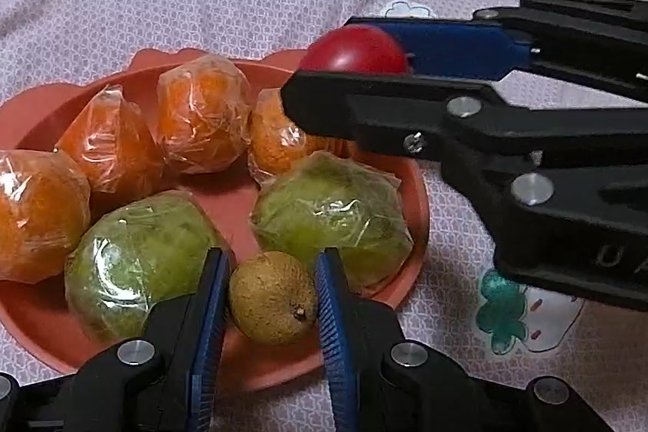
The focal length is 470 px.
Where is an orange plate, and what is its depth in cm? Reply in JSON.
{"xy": [38, 318], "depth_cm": 12.4}
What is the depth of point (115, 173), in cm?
14.8
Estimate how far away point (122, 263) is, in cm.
11.8
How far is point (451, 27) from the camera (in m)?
0.129
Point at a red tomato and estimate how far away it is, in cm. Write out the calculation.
Pixel: (348, 48)
Edge pixels: (310, 46), (403, 50)
Size in pixels = √((403 - 310)² + (50 - 46)²) = 93 px
Actual size ≈ 2.6 cm
Depth = focal length × actual size / size in pixels = 470 × 2.6 / 93 = 13.1 cm
